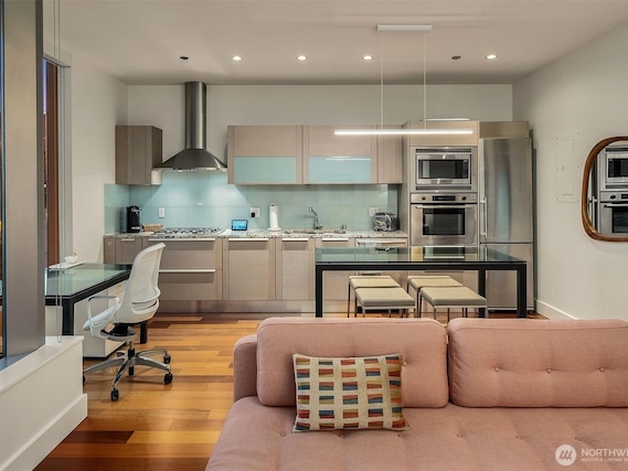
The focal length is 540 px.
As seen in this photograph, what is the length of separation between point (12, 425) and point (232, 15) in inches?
115

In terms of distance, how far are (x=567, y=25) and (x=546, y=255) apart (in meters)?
2.26

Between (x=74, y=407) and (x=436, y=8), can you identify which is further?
(x=436, y=8)

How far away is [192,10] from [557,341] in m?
3.11

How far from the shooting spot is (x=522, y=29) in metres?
4.18

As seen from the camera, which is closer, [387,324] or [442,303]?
[387,324]

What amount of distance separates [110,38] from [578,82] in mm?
3993

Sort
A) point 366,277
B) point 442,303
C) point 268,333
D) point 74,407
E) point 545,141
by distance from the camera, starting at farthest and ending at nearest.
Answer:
point 545,141 > point 366,277 > point 442,303 > point 74,407 > point 268,333

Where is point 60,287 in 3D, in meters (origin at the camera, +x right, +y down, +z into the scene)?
(-1.49, 0.30, 3.12)

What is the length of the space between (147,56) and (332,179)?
2.26m

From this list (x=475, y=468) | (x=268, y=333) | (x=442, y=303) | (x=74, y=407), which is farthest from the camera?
(x=442, y=303)

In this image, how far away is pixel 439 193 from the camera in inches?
221

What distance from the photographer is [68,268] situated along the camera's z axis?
3.97 metres

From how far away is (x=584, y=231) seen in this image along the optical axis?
4637 mm

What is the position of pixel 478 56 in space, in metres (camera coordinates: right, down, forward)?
(1.52, -1.66, 5.00)

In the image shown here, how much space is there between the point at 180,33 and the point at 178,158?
1.82m

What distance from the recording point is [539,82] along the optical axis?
553 cm

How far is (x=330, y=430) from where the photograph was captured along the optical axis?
1.93 m

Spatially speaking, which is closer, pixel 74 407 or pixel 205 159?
pixel 74 407

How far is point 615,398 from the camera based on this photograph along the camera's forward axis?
2114 mm

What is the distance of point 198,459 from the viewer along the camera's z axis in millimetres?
2536

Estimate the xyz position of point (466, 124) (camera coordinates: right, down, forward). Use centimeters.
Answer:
(157, -115, 556)

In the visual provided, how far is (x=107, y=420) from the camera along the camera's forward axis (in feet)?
9.78
